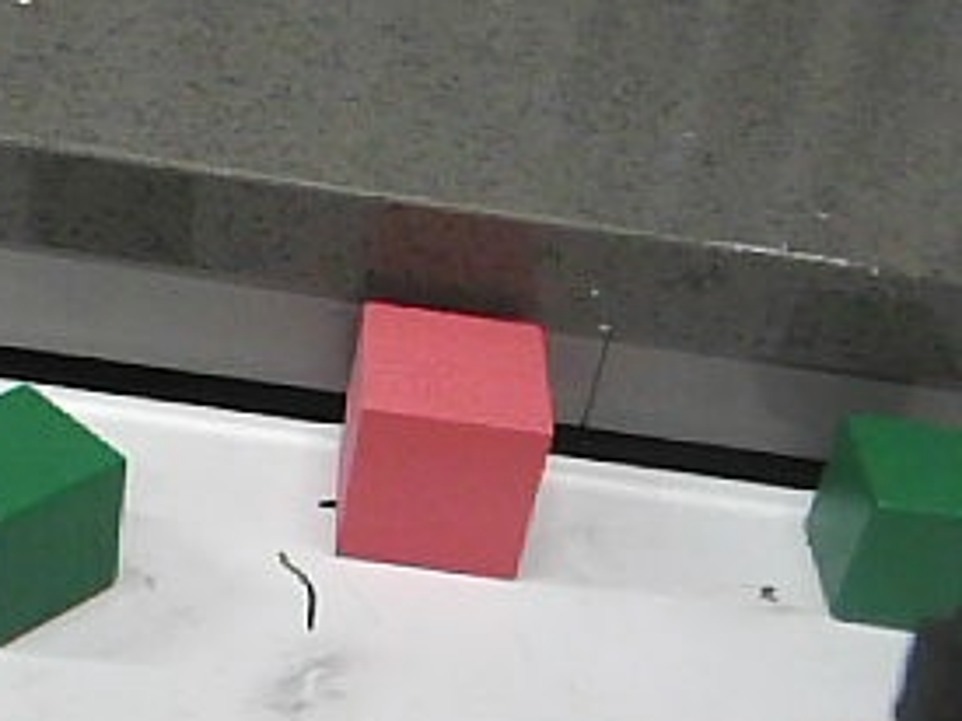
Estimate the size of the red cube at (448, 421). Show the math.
True size ≈ 7.9 cm
Edge pixels: (429, 564), (463, 318)
Size in the image = sqrt((463 - 429)^2 + (564 - 318)^2) = 248 px
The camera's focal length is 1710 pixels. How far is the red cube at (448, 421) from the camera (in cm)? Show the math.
Distance = focal length * true size / size in the image = 1710 * 7.9 / 248 = 54.5 cm
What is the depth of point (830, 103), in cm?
66.2
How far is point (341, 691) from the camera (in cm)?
49.5
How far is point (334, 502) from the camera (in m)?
0.563
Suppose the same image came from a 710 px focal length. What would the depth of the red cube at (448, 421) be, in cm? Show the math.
Distance = focal length * true size / size in the image = 710 * 7.9 / 248 = 22.6 cm
